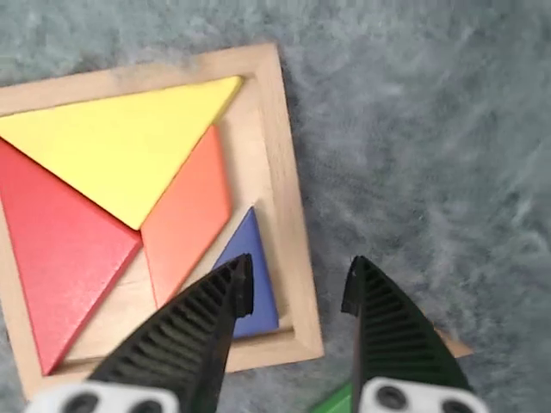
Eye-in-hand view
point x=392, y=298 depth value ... 11.0 centimeters
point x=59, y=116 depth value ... 15.2 centimeters
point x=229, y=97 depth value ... 15.1 centimeters
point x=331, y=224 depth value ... 15.9 centimeters
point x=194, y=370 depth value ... 8.2 centimeters
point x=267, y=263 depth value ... 15.8 centimeters
